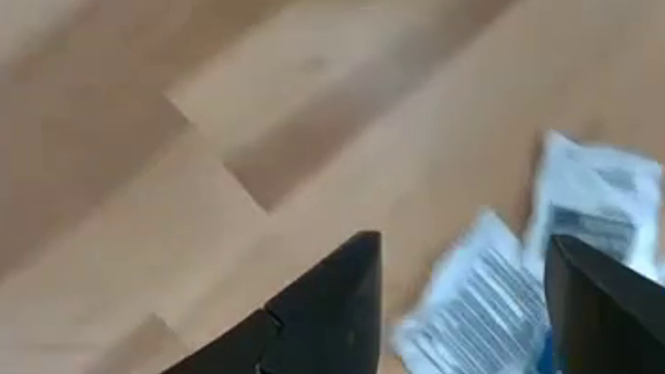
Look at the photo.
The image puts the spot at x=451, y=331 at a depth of 0.19 m.
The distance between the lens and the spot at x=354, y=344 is 0.08 m.
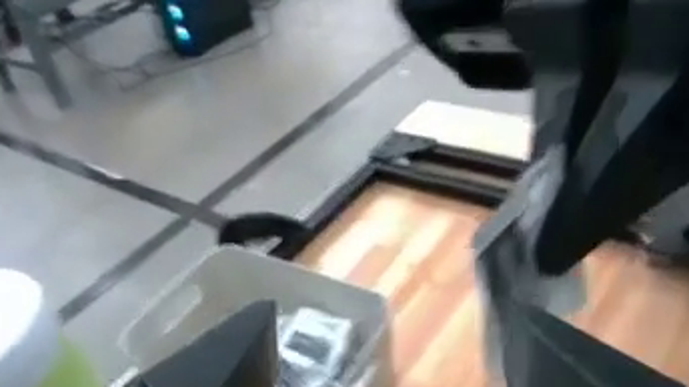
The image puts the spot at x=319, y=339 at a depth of 0.53 m.
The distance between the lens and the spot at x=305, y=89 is 3.07 m.
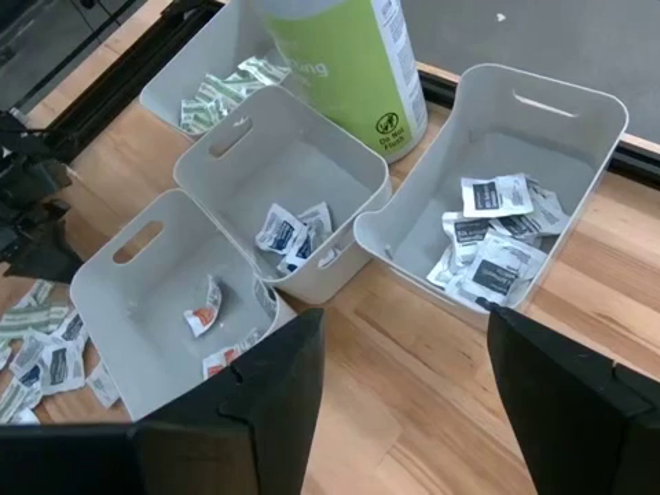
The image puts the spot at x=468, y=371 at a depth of 0.34 m.
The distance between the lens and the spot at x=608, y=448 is 0.06 m.
